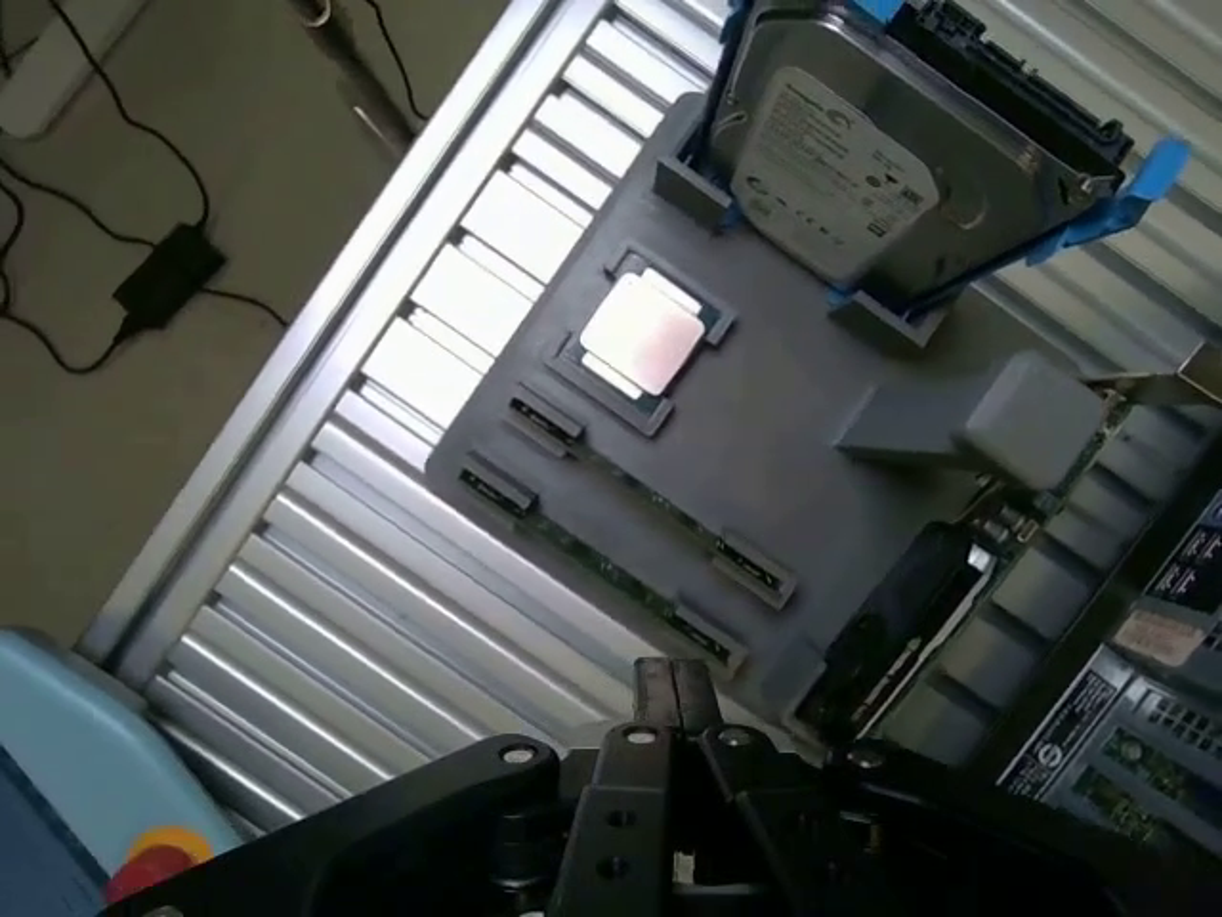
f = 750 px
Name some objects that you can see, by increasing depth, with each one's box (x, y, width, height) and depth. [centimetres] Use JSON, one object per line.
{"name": "silver CPU processor", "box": [705, 0, 427, 308], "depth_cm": 21.0}
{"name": "red emergency stop button", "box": [105, 844, 90, 60], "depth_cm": 28.6}
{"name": "silver CPU processor", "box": [579, 269, 127, 130], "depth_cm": 31.3}
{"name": "gray plastic tray", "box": [428, 97, 620, 621], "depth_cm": 33.0}
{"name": "black power adapter", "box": [113, 224, 112, 112], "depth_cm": 115.9}

